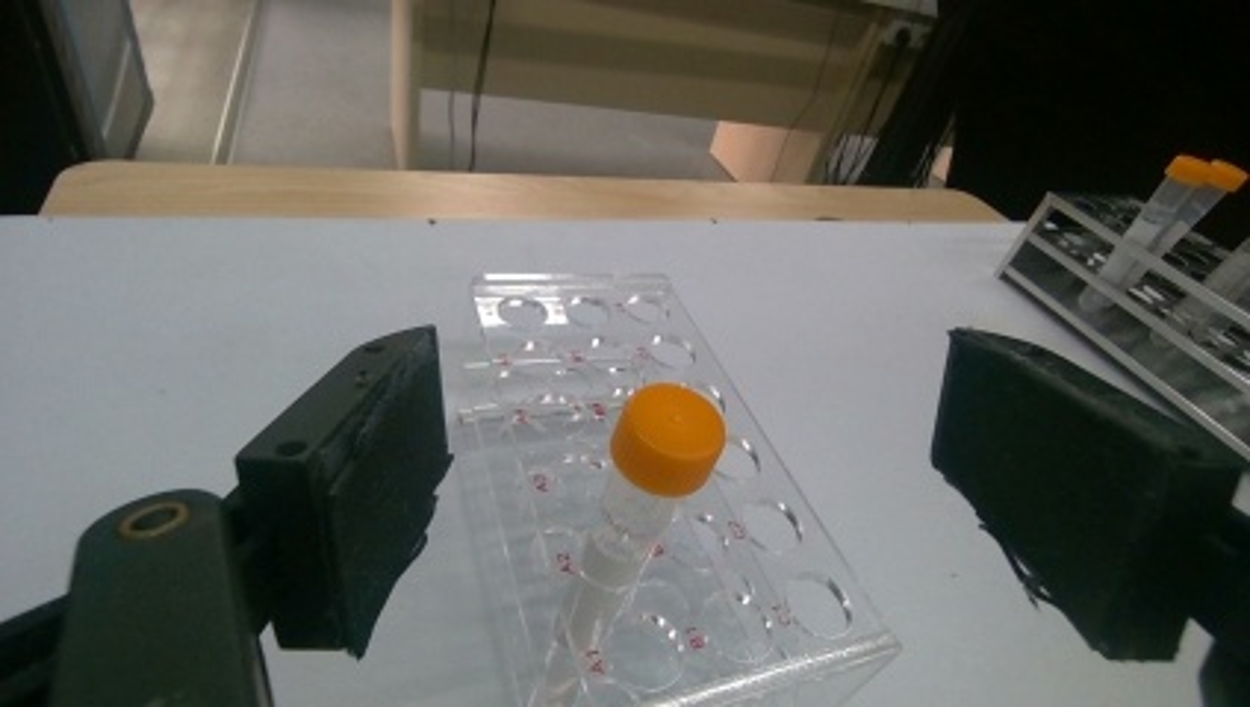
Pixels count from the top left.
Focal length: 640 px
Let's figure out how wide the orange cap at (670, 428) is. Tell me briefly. For the orange cap at (670, 428), the width is 2.0 cm.
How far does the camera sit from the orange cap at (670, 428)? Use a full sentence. As far as I can tell, the orange cap at (670, 428) is 12.2 cm from the camera.
